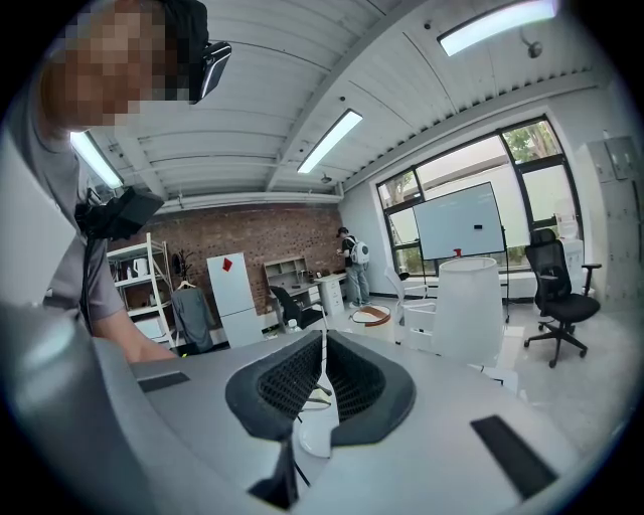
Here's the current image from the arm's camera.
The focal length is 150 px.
how far away is point <309, 205> from the camera in this shot
Give it in m. Answer in a sentence. Answer: I'd estimate 3.56 m.
How far away from the viewer does point <397, 239> sit in m? Answer in a sentence. Answer: I'd say 3.21 m.
How far is point <309, 205> located from point <397, 239> in m? Answer in a sentence. Answer: My estimate is 2.21 m.
